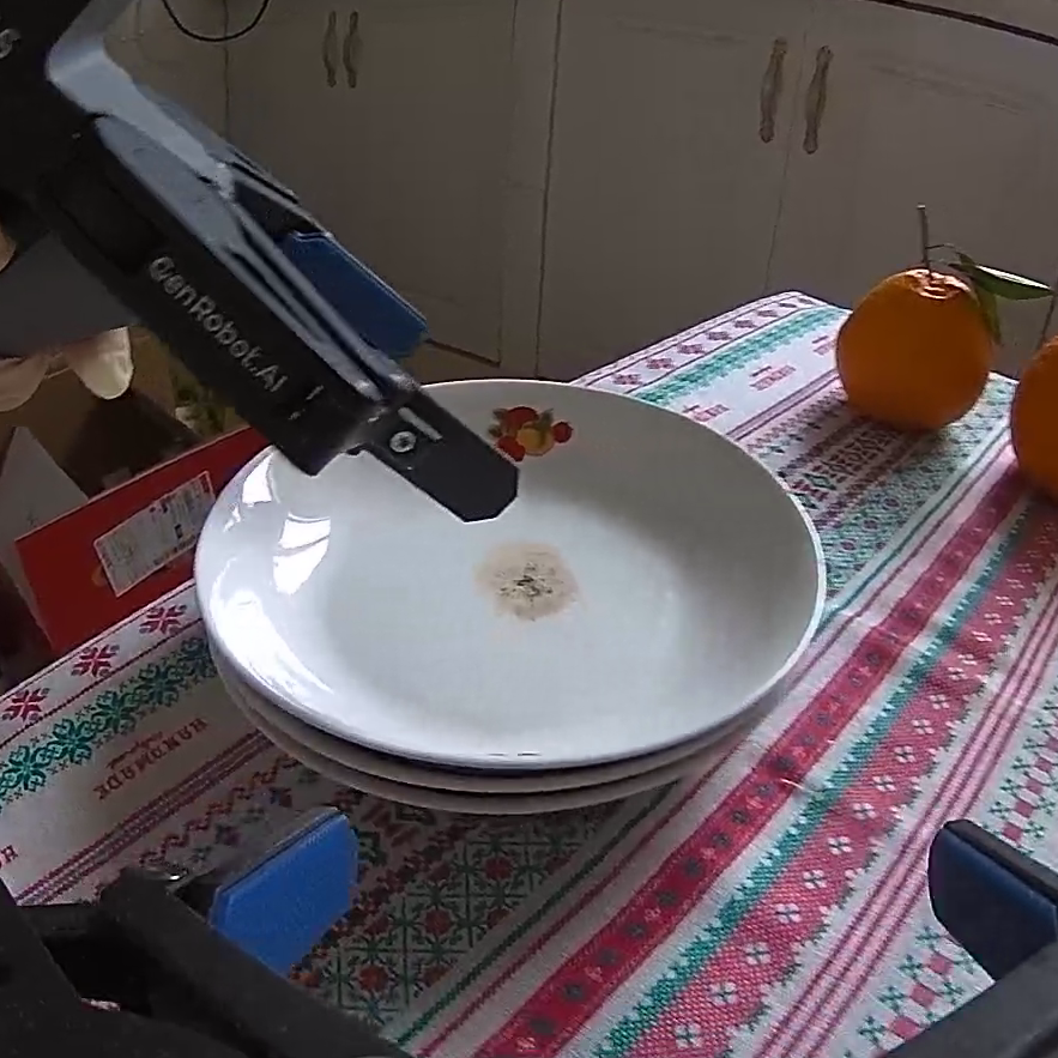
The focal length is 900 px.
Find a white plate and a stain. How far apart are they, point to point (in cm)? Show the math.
White plate: at (646, 586), depth ≈ 29.2 cm
Stain: at (526, 580), depth ≈ 28.6 cm
Difference in the image plane ≈ 3.9 cm
Depth difference = 29.2 − 28.6 = 0.6 cm
Distance = √(difference in the image plane² + depth difference²) = √(3.9² + 0.6²) = 3.9 cm
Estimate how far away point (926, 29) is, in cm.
82.9
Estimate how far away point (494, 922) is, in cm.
20.8
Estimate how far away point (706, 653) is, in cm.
26.5
